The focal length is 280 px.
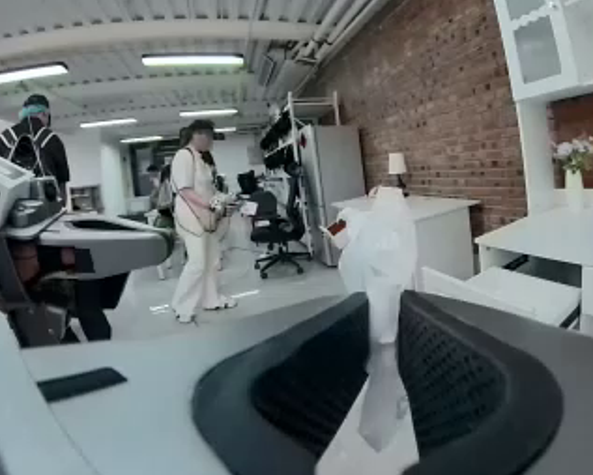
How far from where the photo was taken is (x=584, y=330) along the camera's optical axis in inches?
21.90

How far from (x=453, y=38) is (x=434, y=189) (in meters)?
1.13

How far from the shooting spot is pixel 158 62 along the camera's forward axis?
9.453ft

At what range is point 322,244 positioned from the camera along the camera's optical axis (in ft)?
10.19

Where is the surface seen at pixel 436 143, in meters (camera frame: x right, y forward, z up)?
(0.993, 1.781, 0.656)

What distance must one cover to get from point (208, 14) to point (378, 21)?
6.261 ft

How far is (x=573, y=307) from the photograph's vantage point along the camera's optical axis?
0.56 metres

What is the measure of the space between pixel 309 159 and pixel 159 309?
2015 mm

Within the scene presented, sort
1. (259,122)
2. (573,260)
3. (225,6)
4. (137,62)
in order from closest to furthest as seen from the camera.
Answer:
(573,260) → (225,6) → (137,62) → (259,122)

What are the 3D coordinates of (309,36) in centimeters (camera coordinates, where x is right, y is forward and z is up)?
(2.5, 290.1, 237.8)

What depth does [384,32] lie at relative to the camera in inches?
79.22

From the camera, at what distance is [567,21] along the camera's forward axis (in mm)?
488

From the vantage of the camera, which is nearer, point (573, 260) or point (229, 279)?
point (573, 260)

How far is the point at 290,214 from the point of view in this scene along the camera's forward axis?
3.28m

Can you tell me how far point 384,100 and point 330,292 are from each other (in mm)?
1806

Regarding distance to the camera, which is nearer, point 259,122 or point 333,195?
point 333,195

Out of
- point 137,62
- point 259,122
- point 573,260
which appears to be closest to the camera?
point 573,260

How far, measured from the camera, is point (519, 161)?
117.4cm

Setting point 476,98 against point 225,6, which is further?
point 225,6

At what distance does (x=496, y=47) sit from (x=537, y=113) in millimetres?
543

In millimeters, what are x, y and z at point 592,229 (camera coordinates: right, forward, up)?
(941, 620, -42)

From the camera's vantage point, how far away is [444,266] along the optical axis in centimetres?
156.0

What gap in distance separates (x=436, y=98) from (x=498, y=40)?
644 millimetres
